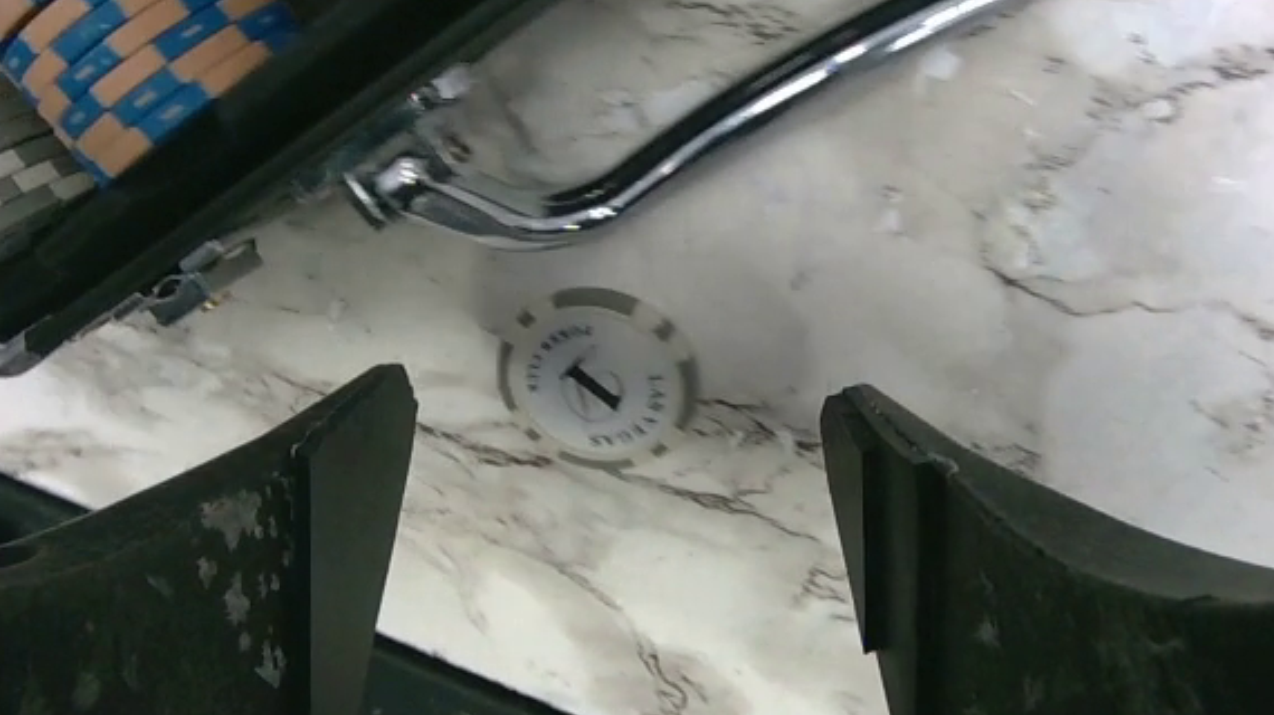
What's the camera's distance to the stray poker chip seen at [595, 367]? 6.8in or so.
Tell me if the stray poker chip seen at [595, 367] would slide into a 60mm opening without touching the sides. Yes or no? yes
